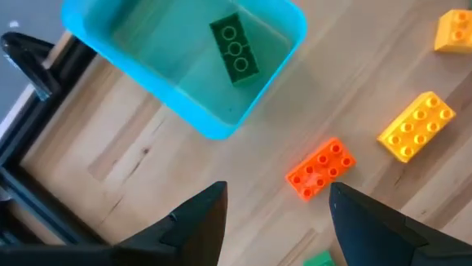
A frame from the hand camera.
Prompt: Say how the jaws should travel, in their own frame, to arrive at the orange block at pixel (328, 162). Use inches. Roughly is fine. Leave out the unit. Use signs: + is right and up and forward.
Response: 2, -2, 6

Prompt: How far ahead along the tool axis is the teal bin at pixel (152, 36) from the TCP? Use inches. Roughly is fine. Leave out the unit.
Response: 8

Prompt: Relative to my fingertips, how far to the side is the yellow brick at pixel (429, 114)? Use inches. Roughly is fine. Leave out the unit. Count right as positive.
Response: 6

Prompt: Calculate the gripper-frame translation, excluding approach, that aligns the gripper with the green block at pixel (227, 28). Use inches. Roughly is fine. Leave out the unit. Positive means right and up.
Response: -2, 3

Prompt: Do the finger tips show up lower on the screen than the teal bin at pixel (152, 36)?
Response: yes

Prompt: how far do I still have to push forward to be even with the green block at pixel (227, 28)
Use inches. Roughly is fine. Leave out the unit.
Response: 7

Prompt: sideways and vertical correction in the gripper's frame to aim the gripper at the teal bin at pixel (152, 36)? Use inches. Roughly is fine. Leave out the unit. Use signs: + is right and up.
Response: -5, 3

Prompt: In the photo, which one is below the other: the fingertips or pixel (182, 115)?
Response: the fingertips

